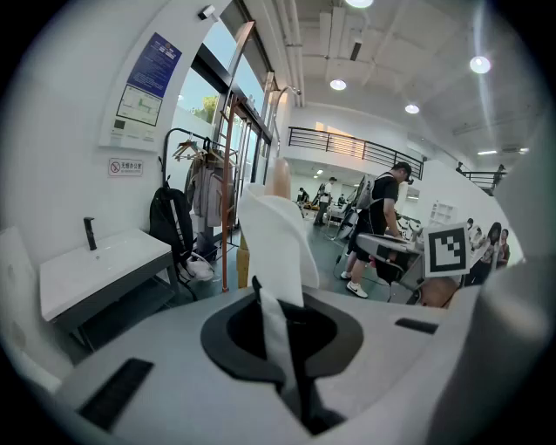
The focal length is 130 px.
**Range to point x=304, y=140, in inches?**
193.9in

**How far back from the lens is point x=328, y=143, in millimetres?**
4679mm

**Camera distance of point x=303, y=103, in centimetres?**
436.9cm

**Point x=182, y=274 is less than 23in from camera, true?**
nope

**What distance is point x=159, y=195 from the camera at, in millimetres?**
705mm

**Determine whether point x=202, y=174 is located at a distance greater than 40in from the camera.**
yep

